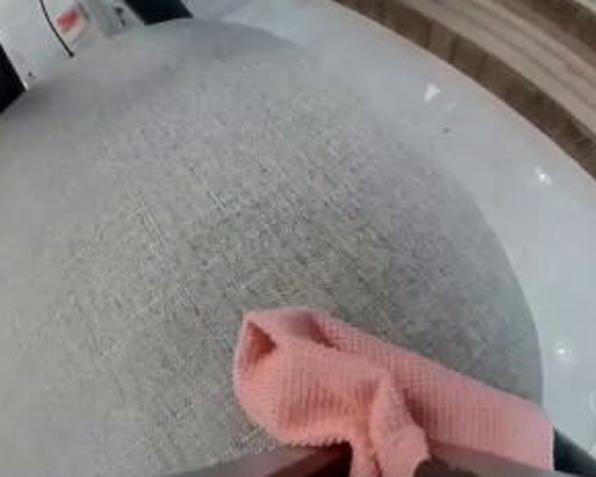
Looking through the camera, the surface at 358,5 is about 83 centimeters away.
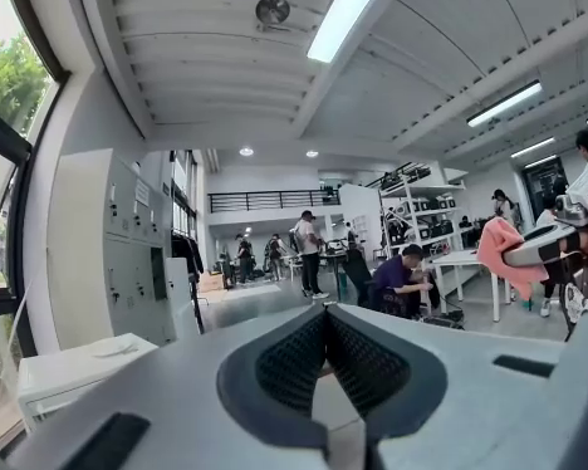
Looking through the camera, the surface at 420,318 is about 194 centimeters away.
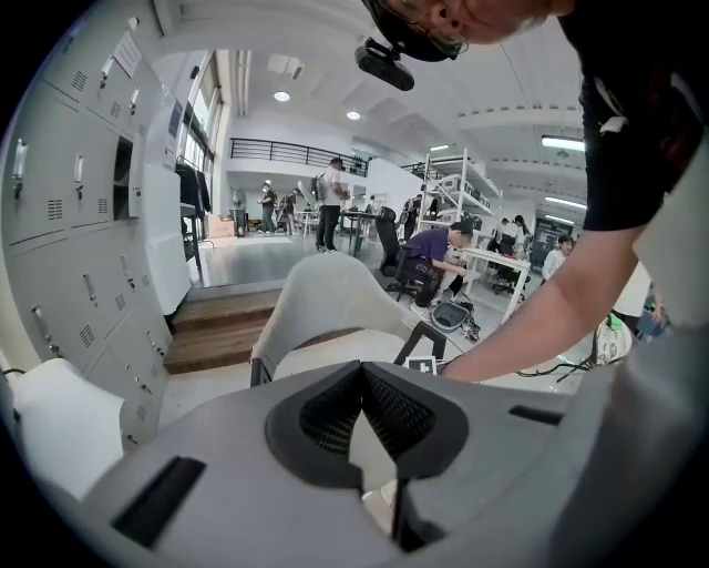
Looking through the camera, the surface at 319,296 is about 52 centimeters away.
